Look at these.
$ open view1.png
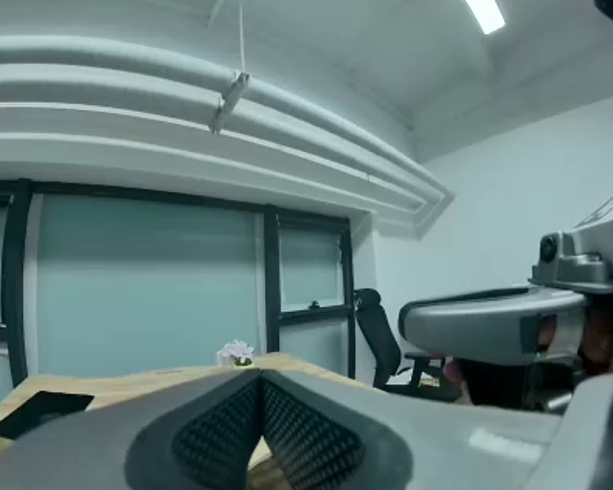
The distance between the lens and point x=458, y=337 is 12.4 cm.
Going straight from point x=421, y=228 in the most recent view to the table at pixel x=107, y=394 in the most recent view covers 313.1 cm.
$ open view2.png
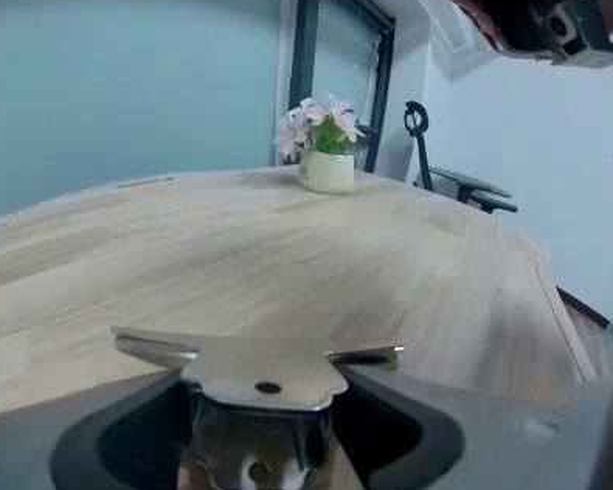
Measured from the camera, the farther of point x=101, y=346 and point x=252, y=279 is point x=252, y=279.
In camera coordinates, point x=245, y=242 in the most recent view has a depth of 23.1 cm.
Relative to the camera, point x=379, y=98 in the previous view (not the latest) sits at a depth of 255.6 cm.
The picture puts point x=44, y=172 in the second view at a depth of 40.8 cm.
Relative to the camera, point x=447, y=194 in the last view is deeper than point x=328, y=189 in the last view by 125.6 cm.
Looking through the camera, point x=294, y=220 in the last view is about 30.6 cm away.
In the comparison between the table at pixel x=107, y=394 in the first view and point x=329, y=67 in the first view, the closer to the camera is the table at pixel x=107, y=394 in the first view.
